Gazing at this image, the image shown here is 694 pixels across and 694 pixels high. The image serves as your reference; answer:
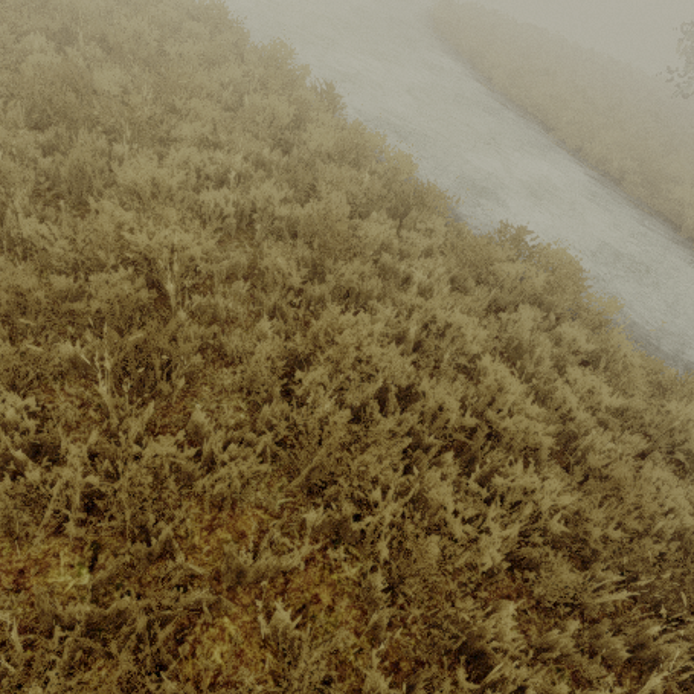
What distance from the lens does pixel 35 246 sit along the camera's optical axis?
4.36 meters

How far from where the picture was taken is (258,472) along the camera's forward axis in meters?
3.35

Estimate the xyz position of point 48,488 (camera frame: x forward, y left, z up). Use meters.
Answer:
(2.65, 1.62, -0.77)

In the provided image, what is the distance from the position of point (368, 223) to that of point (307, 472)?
3631 millimetres

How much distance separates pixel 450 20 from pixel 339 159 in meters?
15.0

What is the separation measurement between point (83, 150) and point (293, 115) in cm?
371

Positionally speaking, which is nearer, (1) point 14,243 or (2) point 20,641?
(2) point 20,641

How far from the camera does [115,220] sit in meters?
4.03

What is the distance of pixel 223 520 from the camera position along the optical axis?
3.21m

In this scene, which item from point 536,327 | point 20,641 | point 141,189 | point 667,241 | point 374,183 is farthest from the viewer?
point 667,241

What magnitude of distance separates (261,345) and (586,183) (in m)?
10.9

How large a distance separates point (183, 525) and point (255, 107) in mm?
5922

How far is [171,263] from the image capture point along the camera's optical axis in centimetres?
448

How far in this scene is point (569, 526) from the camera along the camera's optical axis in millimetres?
3711

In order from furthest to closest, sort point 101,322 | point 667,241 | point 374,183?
point 667,241 → point 374,183 → point 101,322

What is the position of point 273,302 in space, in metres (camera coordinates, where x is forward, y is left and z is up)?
(4.58, 0.69, 0.41)

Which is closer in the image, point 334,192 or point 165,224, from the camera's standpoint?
point 165,224

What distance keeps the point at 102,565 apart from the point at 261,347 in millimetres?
1761

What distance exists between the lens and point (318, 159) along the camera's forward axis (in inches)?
268

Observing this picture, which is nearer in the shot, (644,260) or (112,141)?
(112,141)

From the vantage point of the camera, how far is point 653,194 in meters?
12.4

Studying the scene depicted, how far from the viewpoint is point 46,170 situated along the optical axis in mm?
4871

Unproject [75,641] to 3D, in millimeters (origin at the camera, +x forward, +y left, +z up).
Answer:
(2375, 1330, -1444)
